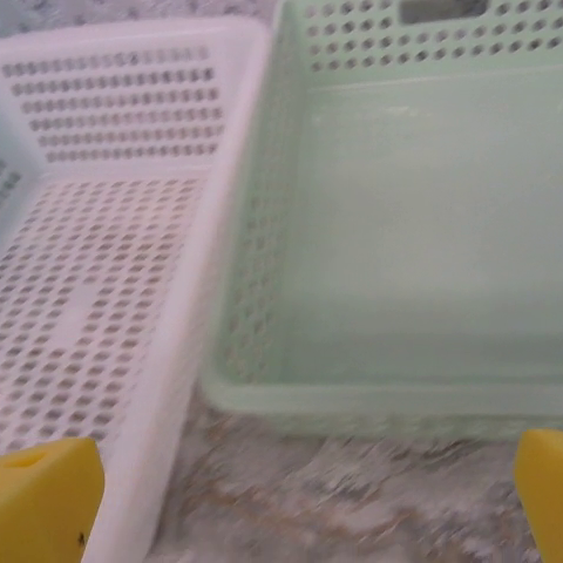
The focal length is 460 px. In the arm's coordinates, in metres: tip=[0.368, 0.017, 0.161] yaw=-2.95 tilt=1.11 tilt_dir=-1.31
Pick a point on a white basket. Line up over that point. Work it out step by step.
White basket: pixel (75, 170)
Going straight down, the gripper lands at: (355, 553)
Error right in the image ≈ -0.211 m
Error up in the image ≈ 0.287 m
Image right, in the arm's axes = (cos(yaw), sin(yaw)) = (cos(-2.95), sin(-2.95)) = (-0.982, -0.190)
Image up, in the arm's axes = (-sin(yaw), cos(yaw)) = (0.190, -0.982)
Move = error right · image right + error up · image up = -0.211 · (-0.982, -0.190) + 0.287 · (0.190, -0.982) = (0.262, -0.242) m
Goal = tip + move = (0.368, 0.017) + (0.262, -0.242) = (0.630, -0.225) m
Length of the move = √(0.262² + (-0.242)²) = 0.357 m
Lined up before the move (within 0.02 m)? 0.357 ≥ 0.02, so no
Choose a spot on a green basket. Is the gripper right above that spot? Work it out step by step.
Green basket: pixel (454, 255)
Going straight down, the gripper lands at: (355, 553)
Error right in the image ≈ 0.077 m
Error up in the image ≈ 0.158 m
Image right, in the arm's axes = (cos(yaw), sin(yaw)) = (cos(-2.95), sin(-2.95)) = (-0.982, -0.190)
Image up, in the arm's axes = (-sin(yaw), cos(yaw)) = (0.190, -0.982)
Move = error right · image right + error up · image up = 0.077 · (-0.982, -0.190) + 0.158 · (0.190, -0.982) = (-0.046, -0.170) m
Goal = tip + move = (0.368, 0.017) + (-0.046, -0.170) = (0.322, -0.153) m
Length of the move = √((-0.046)² + (-0.170)²) = 0.176 m
Lined up (within 0.02 m)? 0.176 ≥ 0.02, so no
